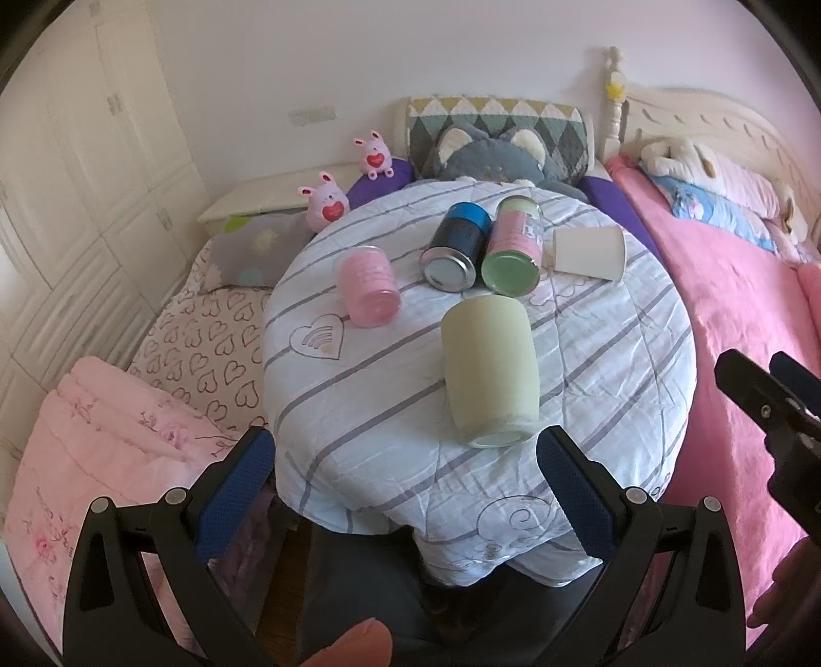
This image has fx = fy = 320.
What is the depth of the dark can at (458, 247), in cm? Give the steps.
True span: about 5.8 cm
Endpoints: (433, 235), (481, 258)
Span in the image = sqrt((481 - 433)^2 + (258 - 235)^2) = 53 px
Distance from the camera = focal length * true span / span in the image = 320 * 5.8 / 53 = 35.0 cm
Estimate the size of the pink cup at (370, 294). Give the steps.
True span: about 8.8 cm
Endpoints: (355, 248), (381, 325)
Span in the image = sqrt((381 - 355)^2 + (325 - 248)^2) = 81 px
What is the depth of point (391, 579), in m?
0.334
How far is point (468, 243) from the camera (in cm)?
32.6
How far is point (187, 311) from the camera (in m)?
1.116
